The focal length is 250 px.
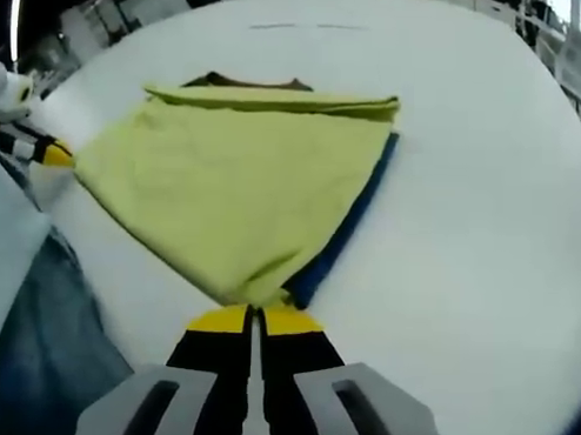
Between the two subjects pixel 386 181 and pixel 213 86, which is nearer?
pixel 386 181

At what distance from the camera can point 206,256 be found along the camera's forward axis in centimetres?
15.0

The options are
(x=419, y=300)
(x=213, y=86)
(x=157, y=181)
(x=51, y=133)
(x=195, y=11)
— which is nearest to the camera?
(x=419, y=300)

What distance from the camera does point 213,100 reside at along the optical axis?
24.2cm

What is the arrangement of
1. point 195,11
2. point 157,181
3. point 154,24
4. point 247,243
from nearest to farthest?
point 247,243 → point 157,181 → point 195,11 → point 154,24

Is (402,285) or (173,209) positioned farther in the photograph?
(173,209)

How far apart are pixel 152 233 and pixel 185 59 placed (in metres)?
0.425

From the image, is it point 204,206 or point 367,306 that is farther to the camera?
point 204,206

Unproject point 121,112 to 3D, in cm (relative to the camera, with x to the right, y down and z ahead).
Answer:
(-28.2, -17.7, 32.5)

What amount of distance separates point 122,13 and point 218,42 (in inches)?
251.92

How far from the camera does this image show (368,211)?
0.158 m

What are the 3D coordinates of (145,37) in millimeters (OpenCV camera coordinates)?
(-698, -904, 845)

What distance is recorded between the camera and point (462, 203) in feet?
0.482

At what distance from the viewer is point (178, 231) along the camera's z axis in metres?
0.165

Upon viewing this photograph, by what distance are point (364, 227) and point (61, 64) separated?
22.183 feet

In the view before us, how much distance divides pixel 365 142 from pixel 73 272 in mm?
231

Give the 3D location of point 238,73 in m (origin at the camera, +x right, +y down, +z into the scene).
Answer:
(-0.069, -0.203, 0.304)

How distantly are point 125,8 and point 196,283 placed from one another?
6.850m

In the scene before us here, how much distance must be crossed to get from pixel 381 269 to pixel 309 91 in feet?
0.607

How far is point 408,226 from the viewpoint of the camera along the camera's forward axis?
14.7cm

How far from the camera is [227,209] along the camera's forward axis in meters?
0.167

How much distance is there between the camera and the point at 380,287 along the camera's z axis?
5.16 inches

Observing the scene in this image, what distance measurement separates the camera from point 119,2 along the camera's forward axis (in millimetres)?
3056
